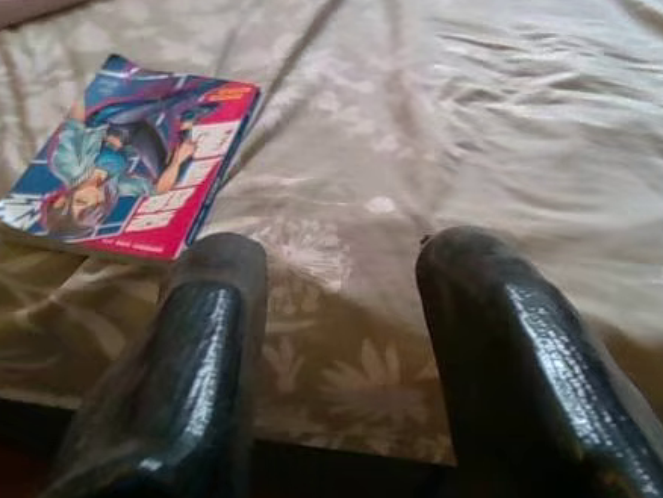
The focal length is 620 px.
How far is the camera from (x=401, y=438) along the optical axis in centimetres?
49.5

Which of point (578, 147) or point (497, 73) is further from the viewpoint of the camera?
point (497, 73)

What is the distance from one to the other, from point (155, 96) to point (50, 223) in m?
0.158

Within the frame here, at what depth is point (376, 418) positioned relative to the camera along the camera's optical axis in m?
0.471

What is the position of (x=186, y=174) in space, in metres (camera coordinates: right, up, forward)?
(-0.118, 0.060, 0.488)

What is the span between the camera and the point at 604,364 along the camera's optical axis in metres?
0.066

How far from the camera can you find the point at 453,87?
57.0 centimetres

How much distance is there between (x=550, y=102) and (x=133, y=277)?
0.398 m

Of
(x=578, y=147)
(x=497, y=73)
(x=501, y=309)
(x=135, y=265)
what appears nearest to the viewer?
(x=501, y=309)

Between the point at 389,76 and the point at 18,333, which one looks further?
the point at 389,76

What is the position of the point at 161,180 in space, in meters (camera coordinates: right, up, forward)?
(-0.138, 0.055, 0.484)

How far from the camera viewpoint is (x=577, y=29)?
635 mm

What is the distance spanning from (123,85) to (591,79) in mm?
442

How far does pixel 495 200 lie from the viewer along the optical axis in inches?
18.95

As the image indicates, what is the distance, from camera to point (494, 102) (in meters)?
0.557

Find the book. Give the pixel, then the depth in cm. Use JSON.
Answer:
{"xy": [132, 177], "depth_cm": 48.6}

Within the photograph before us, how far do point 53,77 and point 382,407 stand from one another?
42.4 cm

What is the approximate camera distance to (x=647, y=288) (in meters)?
0.432
